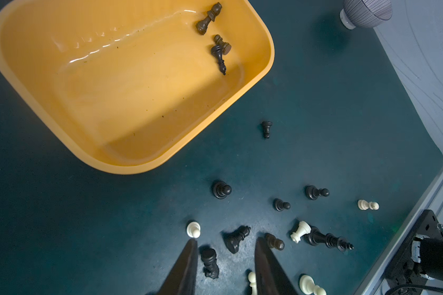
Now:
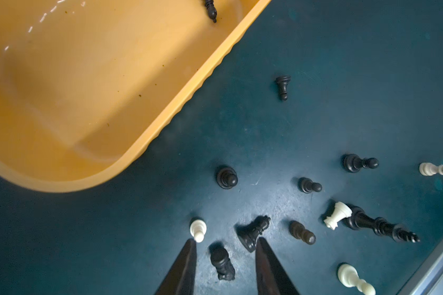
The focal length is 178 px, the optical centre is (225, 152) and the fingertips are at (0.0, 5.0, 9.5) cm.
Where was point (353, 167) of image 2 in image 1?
[312, 195]
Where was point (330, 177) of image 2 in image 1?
[296, 201]
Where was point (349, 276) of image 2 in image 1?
[308, 283]
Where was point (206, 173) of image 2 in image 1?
[204, 185]
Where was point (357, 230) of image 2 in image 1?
[315, 245]
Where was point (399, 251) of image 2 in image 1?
[344, 268]
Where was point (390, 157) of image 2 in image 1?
[337, 192]
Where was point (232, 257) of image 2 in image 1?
[217, 258]
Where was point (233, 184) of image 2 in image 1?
[227, 193]
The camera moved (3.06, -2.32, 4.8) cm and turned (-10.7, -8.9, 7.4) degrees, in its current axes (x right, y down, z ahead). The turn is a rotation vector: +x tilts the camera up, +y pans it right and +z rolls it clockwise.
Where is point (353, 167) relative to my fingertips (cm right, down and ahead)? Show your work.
Same point in image 1: (312, 195)
Lens distortion: small, but non-square pixels can throw off triangulation
Estimated depth ~ 20.1 cm
Right of the camera = (x - centre x) * depth / focal length = (353 - 225) * 20.1 / 178 = 14.5 cm
Down from the camera = (y - centre y) * depth / focal length = (167 - 152) * 20.1 / 178 = 1.7 cm
Offset = (right, down, depth) - fingertips = (14.5, 1.7, 20.1) - (0.0, 5.0, 9.5) = (14.5, -3.3, 10.6) cm
Is that point where the fingertips would close? no
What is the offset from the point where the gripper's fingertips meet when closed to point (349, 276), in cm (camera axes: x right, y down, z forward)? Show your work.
Same point in image 1: (308, 283)
Lens distortion: small
Without the rotation = (308, 283) rotated by (10.7, 8.9, -7.4) degrees = (347, 234)
Parallax in y = 234 - 276 = -42 px
Pixels from centre = 234 - 152 = 82 px
Depth = (focal length * move down - pixels from centre * move ahead) / parallax = (178 * (-2.32) - 82 * 4.8) / (-42) = (-412.96 - 393.6) / (-42) = -806.56 / (-42) = 19.2 cm
Right of the camera ~ 13.5 cm
Down from the camera ~ 12.6 cm
Offset = (right, down, depth) - fingertips = (13.5, 12.6, 19.2) - (0.0, 5.0, 9.5) = (13.5, 7.6, 9.7) cm
Is that point where the fingertips would close? no
